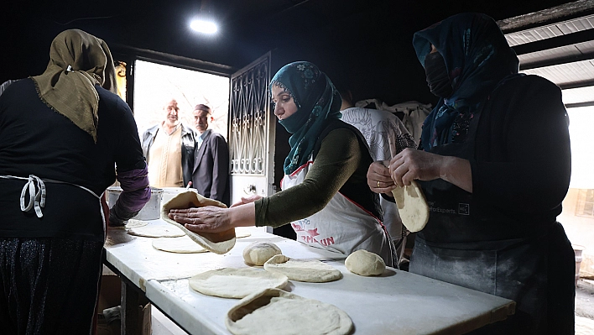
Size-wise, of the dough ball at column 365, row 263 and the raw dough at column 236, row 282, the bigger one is the raw dough.
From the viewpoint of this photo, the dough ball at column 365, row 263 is 136 cm away.
